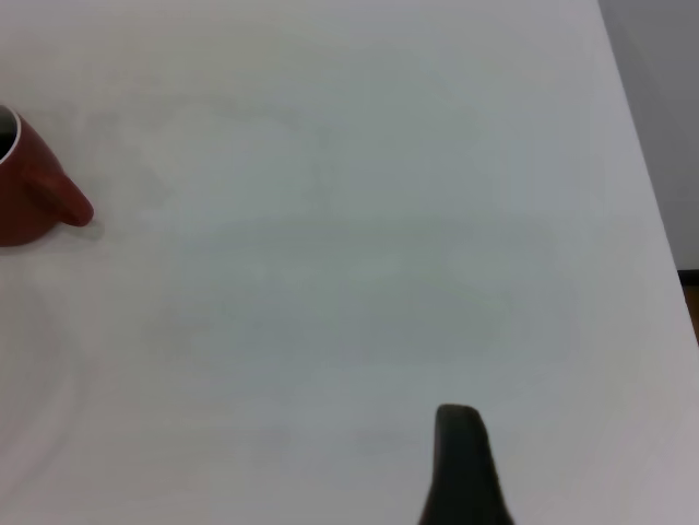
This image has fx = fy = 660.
Question: Out of pixel [314, 208] and pixel [684, 168], which is closer in?
(A) pixel [684, 168]
(B) pixel [314, 208]
Answer: (B) pixel [314, 208]

Question: Distance, pixel [38, 321] to the red cup at pixel [27, 186]?
(A) 0.048 m
(B) 0.102 m
(C) 0.023 m
Answer: (B) 0.102 m

Question: How far away from the viewer does pixel [146, 473] sit?
(A) 2.134 m
(B) 0.985 m
(C) 0.454 m
Answer: (C) 0.454 m

Question: How far does the red cup at pixel [27, 186] lie from the point of view of this shot?
(A) 0.244 m
(B) 0.505 m
(C) 0.118 m
(D) 0.057 m
Answer: (B) 0.505 m

Question: What's the camera's distance to pixel [588, 374]?
(A) 0.232 m
(B) 0.496 m
Answer: (B) 0.496 m

Question: For my depth test, please say which of pixel [643, 98] and pixel [691, 176] is the farther object.
(A) pixel [691, 176]
(B) pixel [643, 98]
Answer: (A) pixel [691, 176]

Question: Straight-line distance, pixel [314, 208] to pixel [684, 168]?
(A) 0.222 m
(B) 0.849 m
(C) 0.434 m
Answer: (B) 0.849 m

Question: How far is pixel [38, 321] from me, looking through this camera?
(A) 0.152 m
(B) 0.508 m
(C) 0.278 m
(D) 0.083 m
Answer: (B) 0.508 m

